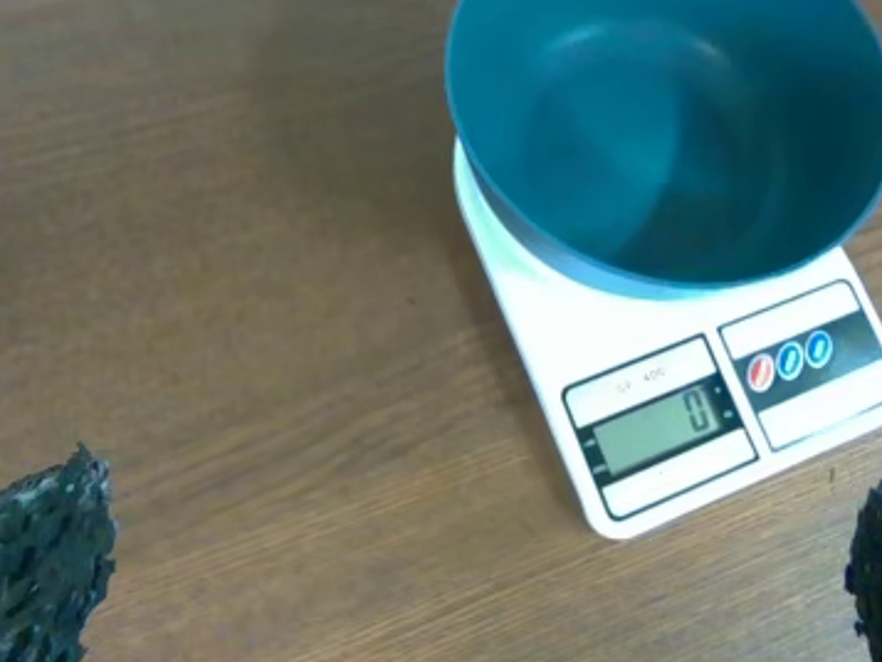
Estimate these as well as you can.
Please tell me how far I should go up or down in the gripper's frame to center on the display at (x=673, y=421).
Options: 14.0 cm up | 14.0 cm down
14.0 cm down
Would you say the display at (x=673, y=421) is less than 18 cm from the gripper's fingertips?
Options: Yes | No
No
